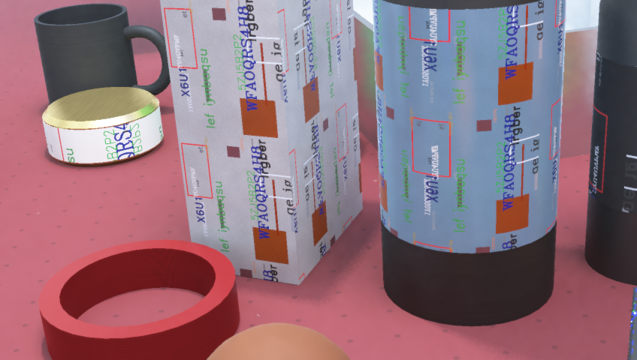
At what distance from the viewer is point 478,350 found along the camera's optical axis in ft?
1.426

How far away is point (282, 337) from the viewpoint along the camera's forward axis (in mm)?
334

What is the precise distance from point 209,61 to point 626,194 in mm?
216

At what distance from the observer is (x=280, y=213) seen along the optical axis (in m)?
0.485

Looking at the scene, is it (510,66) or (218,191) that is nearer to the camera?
(510,66)

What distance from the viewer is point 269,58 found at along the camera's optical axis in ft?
1.481

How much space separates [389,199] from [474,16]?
104 mm

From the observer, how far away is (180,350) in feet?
1.409

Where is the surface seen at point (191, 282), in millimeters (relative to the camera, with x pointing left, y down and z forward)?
(67, 54, 499)

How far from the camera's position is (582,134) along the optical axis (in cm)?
63.2

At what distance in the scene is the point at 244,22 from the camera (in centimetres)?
44.9

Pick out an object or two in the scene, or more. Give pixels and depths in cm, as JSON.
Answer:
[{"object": "can", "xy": [103, 127], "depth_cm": 65.7}, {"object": "mug", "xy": [93, 49], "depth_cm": 72.3}]

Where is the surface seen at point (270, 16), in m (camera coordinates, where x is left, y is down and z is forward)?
(0.023, -0.077, 0.442)

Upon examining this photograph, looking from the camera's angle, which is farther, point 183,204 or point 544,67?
point 183,204

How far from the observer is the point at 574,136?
631mm

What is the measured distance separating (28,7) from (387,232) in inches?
33.50

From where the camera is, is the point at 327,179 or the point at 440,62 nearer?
the point at 440,62
